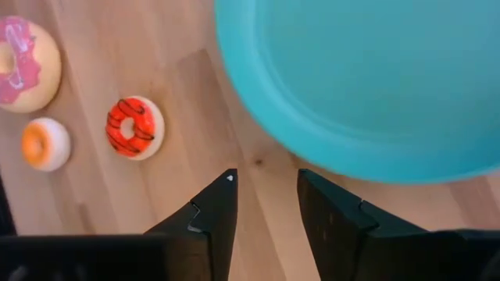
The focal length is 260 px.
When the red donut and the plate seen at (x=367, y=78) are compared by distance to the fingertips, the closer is the plate.
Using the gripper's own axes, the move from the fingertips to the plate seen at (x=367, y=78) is 6.0 cm to the right, 3.7 cm up and 5.7 cm forward.
